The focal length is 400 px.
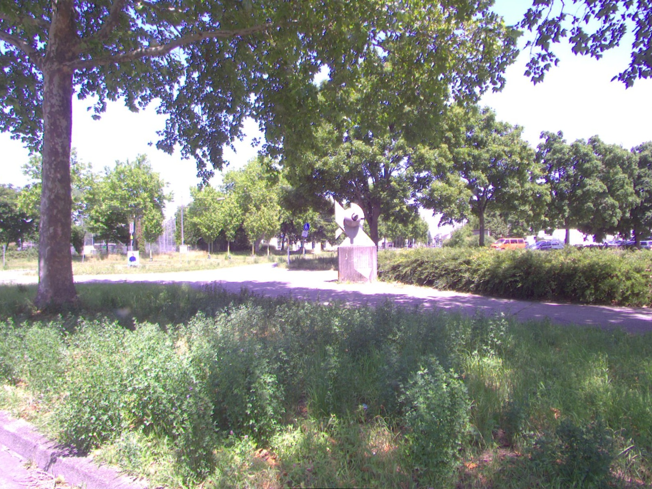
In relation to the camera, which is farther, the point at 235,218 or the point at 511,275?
the point at 235,218

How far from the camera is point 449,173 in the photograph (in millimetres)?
25100

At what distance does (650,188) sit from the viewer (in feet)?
107

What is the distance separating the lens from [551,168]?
106 ft

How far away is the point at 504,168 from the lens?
1094 inches

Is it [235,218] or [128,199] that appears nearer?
[235,218]

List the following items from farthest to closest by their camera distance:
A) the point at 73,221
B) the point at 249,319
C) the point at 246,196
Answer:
the point at 246,196 > the point at 73,221 > the point at 249,319

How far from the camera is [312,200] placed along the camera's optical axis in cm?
2427

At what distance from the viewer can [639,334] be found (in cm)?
594

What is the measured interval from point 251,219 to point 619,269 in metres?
48.9

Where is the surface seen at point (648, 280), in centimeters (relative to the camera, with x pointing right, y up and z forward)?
(733, -80, 912)

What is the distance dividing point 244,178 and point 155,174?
1480cm

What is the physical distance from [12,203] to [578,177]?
63.2 metres

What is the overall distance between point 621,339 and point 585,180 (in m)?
29.5

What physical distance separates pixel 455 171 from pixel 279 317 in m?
21.2

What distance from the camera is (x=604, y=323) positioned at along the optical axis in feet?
24.1

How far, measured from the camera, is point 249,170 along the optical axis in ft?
207

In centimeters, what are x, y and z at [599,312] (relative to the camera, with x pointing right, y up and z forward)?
(585, -140, 857)

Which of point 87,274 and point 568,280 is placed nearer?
point 568,280

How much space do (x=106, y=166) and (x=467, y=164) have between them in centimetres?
4714

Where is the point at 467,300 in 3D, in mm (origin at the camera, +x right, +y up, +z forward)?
(3742, -1444, 10610)

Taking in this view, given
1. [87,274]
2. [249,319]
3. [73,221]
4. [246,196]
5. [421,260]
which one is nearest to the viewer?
[249,319]

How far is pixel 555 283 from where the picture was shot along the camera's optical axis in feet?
32.9
